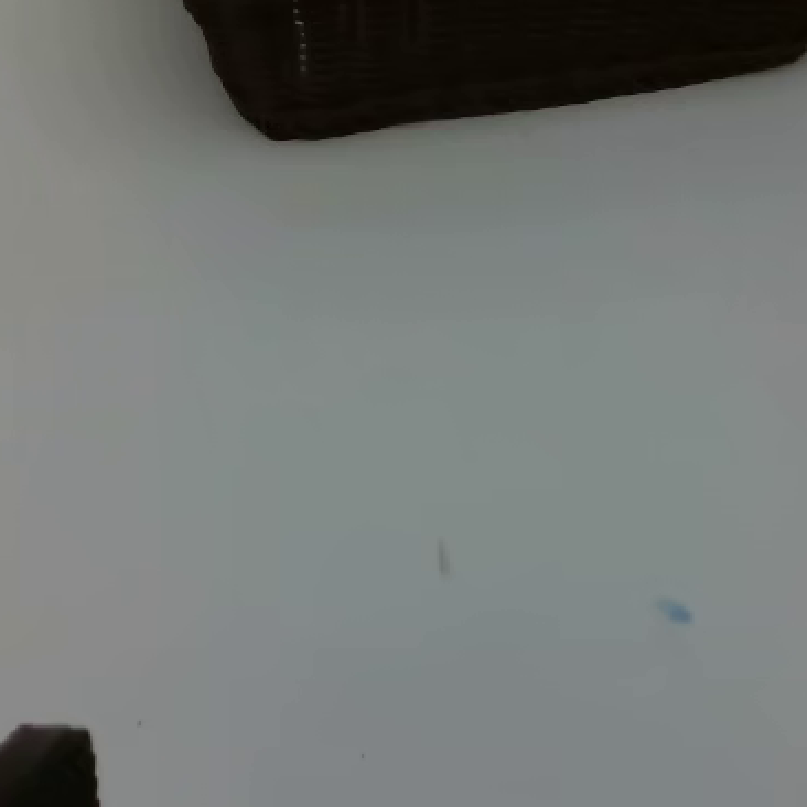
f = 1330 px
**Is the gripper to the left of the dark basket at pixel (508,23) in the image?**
Yes.

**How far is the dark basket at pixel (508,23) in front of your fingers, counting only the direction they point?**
To be level with the dark basket at pixel (508,23), the gripper must still advance 415 millimeters.

